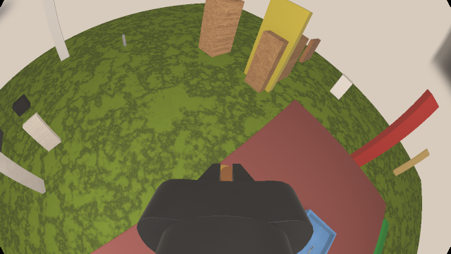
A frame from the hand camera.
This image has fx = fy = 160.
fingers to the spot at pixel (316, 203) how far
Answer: The gap is 17.4in.
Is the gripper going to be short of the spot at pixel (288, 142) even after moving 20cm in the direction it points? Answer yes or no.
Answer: yes
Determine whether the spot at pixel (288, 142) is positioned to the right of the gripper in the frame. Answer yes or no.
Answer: yes
